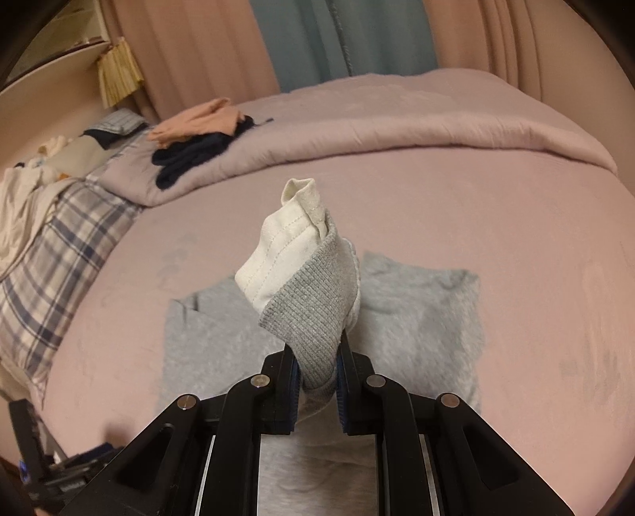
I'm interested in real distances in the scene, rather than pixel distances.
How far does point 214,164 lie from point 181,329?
0.479 m

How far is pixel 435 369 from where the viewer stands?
6.85 inches

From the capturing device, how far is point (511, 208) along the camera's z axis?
28.1cm

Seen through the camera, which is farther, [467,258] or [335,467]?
[467,258]

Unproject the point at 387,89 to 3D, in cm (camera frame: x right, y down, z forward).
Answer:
(25.1, -66.0, 66.9)

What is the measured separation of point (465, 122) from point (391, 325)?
1.561 ft

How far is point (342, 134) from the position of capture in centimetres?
46.4

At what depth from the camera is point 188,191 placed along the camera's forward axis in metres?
0.625

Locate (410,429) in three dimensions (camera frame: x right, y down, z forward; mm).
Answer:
(26, 43, 54)

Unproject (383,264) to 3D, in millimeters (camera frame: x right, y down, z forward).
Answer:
(73, -9, 262)

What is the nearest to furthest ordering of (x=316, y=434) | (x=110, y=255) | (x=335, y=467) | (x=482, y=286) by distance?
(x=335, y=467)
(x=316, y=434)
(x=482, y=286)
(x=110, y=255)

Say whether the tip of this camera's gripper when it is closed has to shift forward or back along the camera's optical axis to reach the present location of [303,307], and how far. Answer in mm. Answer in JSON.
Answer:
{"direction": "back", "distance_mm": 31}

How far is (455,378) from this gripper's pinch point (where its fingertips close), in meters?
0.120

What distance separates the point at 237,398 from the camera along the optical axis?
0.067 m

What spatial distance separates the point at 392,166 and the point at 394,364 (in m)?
0.374

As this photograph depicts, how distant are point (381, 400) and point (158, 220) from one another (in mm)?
728

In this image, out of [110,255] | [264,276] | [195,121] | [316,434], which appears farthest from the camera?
[110,255]

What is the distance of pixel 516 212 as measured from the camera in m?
0.274

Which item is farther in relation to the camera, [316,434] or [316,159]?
[316,159]

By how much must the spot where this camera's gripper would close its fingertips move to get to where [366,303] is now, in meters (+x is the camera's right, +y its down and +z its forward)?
(0.049, -0.007, 0.114)

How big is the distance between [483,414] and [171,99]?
1754mm

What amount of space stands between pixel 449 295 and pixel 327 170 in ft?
1.228

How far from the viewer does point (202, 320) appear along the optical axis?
0.957ft

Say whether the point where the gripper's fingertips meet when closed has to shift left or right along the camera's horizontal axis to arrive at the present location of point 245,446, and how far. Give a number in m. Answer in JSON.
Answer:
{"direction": "left", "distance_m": 0.019}

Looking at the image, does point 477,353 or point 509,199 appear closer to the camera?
point 477,353

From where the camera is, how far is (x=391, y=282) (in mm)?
249

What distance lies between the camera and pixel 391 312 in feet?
0.753
